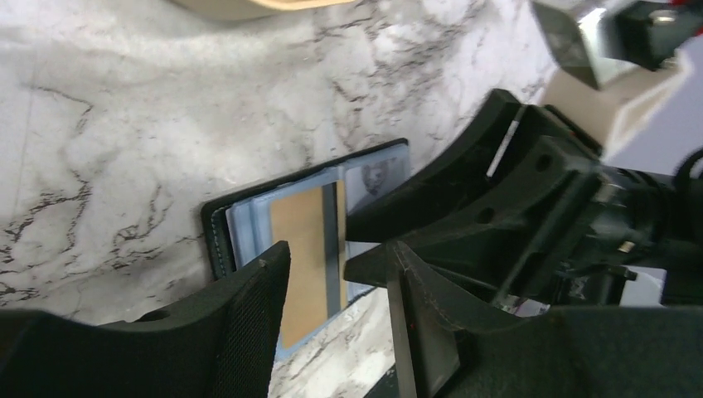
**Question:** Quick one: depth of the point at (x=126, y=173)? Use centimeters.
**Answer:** 13.1 cm.

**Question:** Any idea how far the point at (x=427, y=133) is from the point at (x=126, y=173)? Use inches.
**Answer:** 8.5 in.

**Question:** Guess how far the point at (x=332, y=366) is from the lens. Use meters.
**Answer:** 0.252 m.

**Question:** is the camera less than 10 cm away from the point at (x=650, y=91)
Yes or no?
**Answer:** No.

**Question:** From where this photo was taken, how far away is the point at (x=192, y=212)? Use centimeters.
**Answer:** 15.3 cm.

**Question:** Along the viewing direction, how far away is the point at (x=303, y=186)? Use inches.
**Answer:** 7.6 in.

